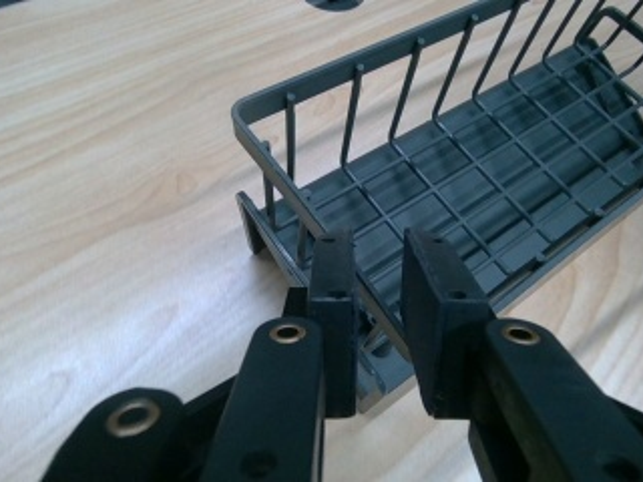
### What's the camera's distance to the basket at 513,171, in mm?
238 mm from the camera.

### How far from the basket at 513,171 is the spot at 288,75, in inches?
Close to 5.8 in.

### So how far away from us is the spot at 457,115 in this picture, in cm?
It's roughly 25.6 cm from the lens.

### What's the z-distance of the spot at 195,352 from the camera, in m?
It's about 0.197 m away.

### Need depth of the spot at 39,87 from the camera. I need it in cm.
Somewhere near 25.7 cm.

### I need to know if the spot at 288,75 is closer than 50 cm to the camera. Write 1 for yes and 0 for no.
1

